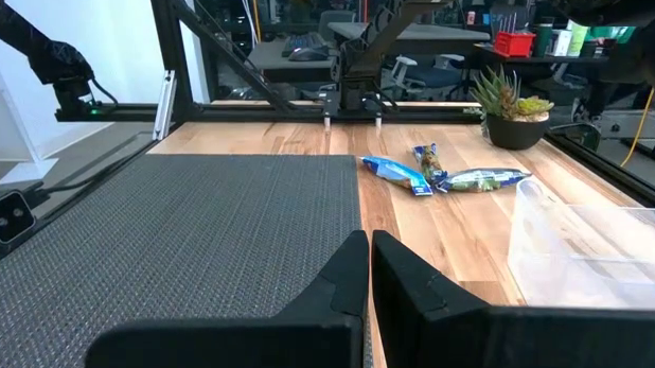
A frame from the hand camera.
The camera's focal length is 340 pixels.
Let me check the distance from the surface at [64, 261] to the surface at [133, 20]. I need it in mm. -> Roughly 3188 millimeters
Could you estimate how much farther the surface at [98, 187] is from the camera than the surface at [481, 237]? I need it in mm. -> Roughly 105 millimeters
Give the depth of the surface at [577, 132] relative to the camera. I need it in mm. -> Roughly 608 millimeters
